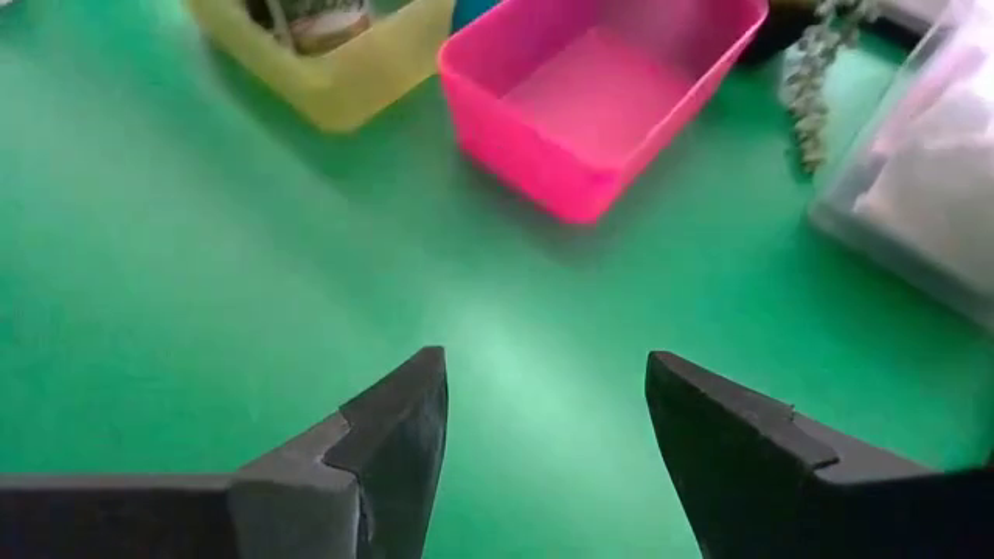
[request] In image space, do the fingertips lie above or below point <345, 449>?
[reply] In the photo, the fingertips are above point <345, 449>.
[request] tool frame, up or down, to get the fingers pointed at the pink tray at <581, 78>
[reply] It's up.
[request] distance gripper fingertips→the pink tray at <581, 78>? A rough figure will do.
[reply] My estimate: 0.31 metres.
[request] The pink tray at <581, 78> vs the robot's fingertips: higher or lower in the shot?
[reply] In the shot, the pink tray at <581, 78> appears higher than the robot's fingertips.
